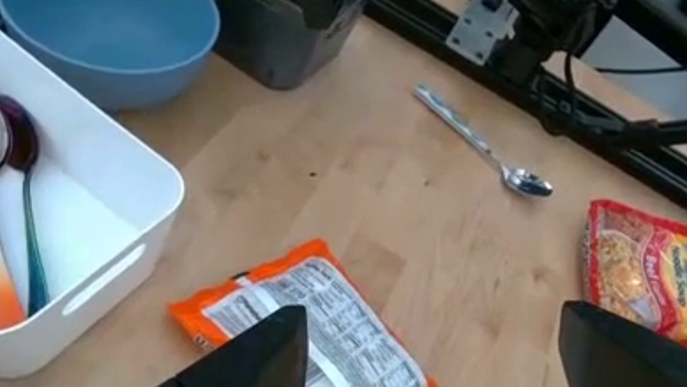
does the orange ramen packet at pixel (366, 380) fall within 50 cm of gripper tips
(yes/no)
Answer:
Yes.
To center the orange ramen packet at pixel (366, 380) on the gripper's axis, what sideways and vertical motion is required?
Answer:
Left 1.8 cm; down 15.6 cm.
